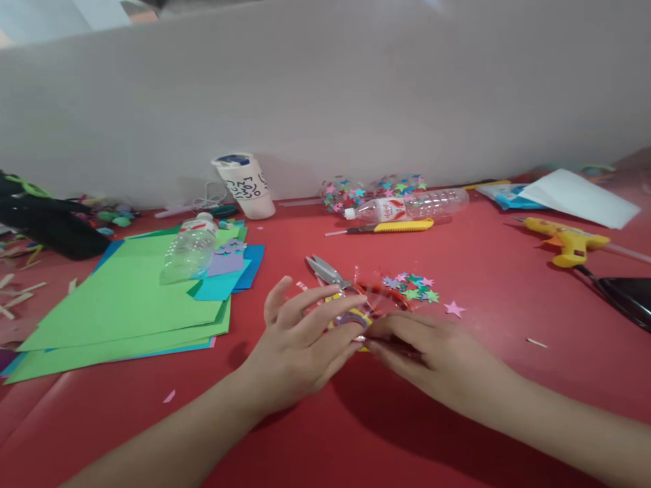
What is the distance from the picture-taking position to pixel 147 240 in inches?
19.25

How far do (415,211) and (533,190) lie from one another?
23.6 cm

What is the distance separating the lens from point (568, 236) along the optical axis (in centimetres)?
34.7

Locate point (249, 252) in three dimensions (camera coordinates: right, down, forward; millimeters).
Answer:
(-150, 22, 416)

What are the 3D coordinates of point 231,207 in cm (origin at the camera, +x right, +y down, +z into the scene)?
(-25.0, -12.9, 56.9)

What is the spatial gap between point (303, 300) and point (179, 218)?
22.46 inches

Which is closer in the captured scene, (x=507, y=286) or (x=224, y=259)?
(x=507, y=286)

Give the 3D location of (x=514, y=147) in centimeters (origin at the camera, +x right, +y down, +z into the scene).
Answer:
(139.7, -94.9, 165.2)

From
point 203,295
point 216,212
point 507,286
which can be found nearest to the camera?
point 507,286

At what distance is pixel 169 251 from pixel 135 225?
323mm

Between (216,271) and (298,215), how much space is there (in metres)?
0.26

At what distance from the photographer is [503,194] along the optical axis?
0.49m

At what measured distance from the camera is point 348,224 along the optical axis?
468 millimetres

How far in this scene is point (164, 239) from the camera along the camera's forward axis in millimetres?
490

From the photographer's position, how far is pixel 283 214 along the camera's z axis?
542 millimetres

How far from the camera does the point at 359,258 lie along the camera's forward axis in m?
0.37

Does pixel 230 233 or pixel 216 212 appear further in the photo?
pixel 216 212

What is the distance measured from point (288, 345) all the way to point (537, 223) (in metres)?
0.47

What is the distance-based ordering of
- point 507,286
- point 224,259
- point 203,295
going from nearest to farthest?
1. point 507,286
2. point 203,295
3. point 224,259

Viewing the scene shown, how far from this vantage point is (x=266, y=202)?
509 millimetres

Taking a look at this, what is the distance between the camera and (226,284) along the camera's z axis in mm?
350

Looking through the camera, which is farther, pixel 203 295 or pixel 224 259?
pixel 224 259

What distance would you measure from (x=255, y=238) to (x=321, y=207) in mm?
195
